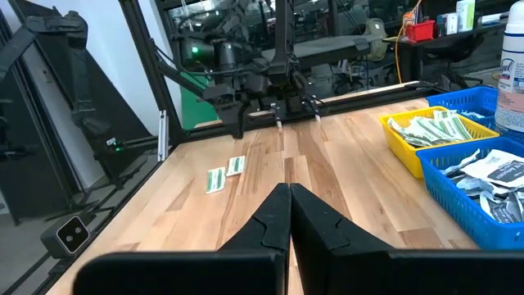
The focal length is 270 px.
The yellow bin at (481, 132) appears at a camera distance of 37.1cm.
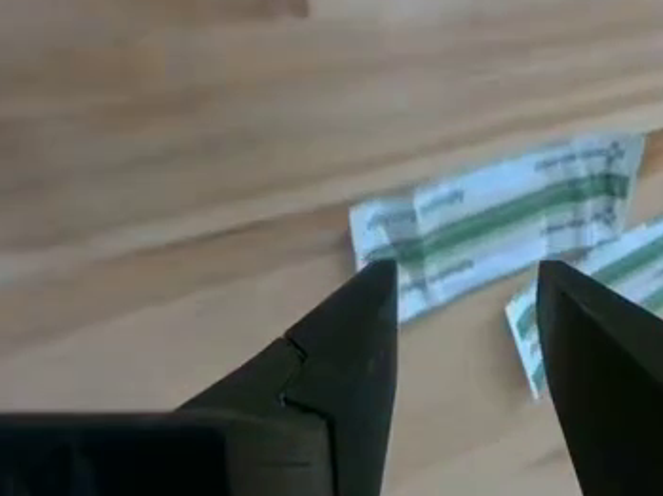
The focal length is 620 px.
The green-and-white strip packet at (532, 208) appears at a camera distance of 17.4cm.
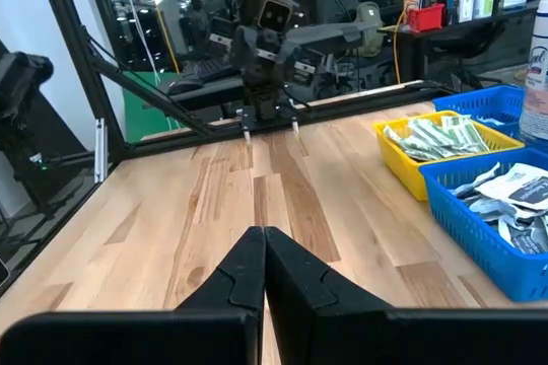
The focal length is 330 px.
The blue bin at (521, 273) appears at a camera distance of 22.5cm.
